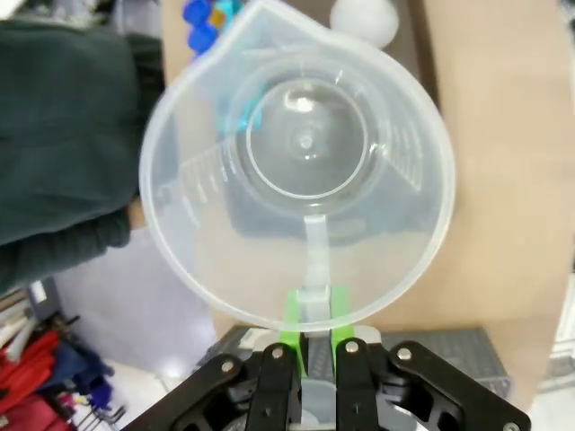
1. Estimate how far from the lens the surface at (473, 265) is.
15.8 in
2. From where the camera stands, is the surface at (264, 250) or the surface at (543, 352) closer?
the surface at (264, 250)
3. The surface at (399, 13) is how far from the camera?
13.3 in
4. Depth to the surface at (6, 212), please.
11.9 in
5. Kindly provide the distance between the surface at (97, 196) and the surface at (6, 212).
6.4 in
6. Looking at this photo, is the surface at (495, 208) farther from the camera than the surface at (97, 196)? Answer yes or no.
no
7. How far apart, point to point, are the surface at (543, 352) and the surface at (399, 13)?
22.3 in
